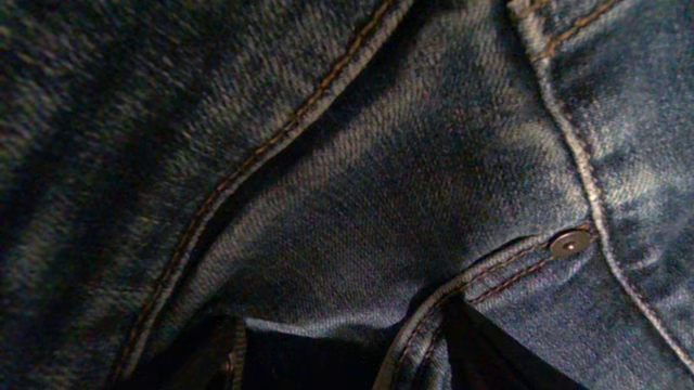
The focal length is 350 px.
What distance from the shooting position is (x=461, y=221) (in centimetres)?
8.3

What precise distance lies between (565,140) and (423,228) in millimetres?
38

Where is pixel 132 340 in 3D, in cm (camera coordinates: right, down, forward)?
(-4.6, 3.1, 7.4)

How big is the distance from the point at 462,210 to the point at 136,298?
0.073 metres

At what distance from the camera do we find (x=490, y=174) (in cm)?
7.9

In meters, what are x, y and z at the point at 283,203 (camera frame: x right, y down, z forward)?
(-0.013, 0.001, 0.071)

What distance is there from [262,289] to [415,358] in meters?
0.048

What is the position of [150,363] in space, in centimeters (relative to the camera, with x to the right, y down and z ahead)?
(-3.5, 3.0, 6.2)

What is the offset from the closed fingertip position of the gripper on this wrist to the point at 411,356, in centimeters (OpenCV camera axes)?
(1.8, 1.1, 0.2)

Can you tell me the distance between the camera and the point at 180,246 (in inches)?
2.78

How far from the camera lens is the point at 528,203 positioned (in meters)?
0.083

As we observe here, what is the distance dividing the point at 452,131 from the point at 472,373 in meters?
0.054

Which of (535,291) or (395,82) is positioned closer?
(395,82)

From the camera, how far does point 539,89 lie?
76 mm

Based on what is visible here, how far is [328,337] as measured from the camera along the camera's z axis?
92 mm

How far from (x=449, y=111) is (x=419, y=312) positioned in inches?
2.07

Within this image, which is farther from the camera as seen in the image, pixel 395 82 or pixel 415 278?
pixel 415 278

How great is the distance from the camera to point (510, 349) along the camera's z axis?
0.216 feet

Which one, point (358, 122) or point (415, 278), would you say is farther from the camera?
point (415, 278)

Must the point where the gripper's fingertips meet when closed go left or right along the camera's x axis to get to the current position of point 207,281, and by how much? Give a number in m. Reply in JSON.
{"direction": "left", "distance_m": 0.029}

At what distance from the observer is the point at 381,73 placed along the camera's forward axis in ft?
0.227

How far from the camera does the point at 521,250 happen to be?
90mm

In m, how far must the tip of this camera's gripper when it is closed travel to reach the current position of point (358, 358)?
0.012
